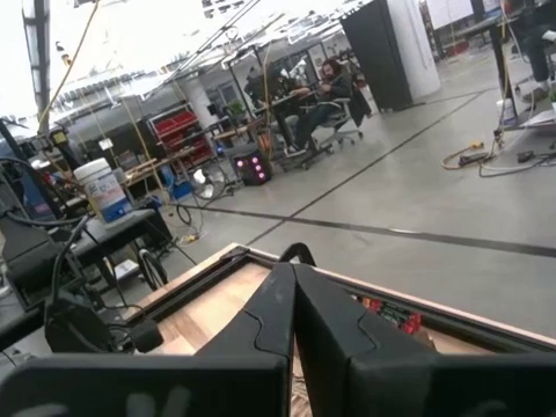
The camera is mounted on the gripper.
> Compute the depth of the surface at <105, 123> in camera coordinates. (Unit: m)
Approx. 4.684 meters.
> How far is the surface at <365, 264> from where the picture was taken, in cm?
Approx. 235.2 centimeters.
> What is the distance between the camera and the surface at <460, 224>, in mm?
Approx. 2349 millimeters.
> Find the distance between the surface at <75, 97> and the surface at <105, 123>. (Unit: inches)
Approx. 17.6 inches.
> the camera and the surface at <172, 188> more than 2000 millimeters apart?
Yes.
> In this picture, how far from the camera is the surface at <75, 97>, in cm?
Approx. 447.7 centimeters.
